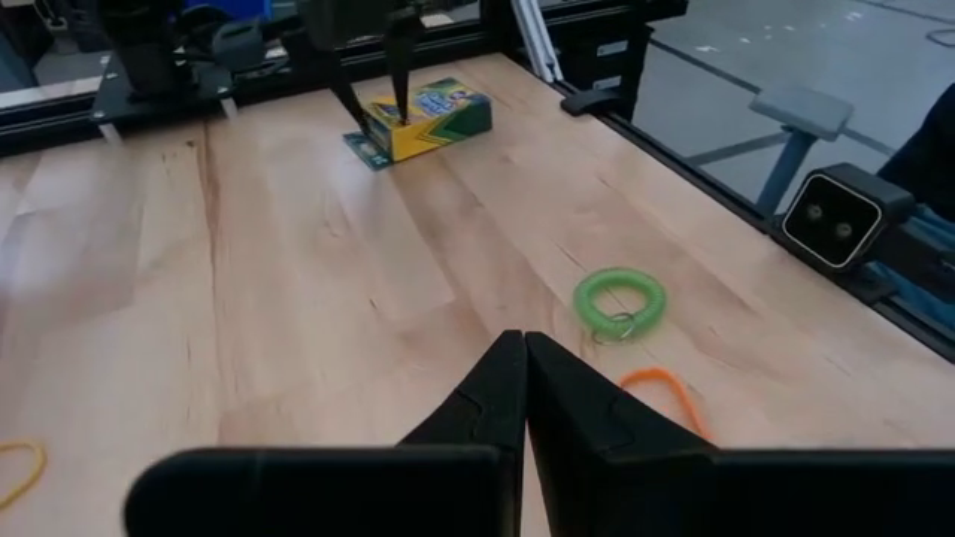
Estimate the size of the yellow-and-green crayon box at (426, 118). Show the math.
Physical size ≈ 10.5 cm
Opposite edges: (372, 134), (490, 100)
Size in the image = √((490 - 372)² + (134 - 100)²) = 123 px
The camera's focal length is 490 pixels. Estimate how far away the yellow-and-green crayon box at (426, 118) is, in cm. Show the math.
Depth = focal length × physical size / size in the image = 490 × 10.5 / 123 = 41.8 cm
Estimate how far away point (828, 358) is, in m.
0.240
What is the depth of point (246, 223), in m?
0.348
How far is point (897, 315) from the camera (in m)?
0.256
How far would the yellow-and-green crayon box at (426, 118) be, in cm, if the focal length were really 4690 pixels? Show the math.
Depth = focal length × physical size / size in the image = 4690 × 10.5 / 123 = 400.4 cm
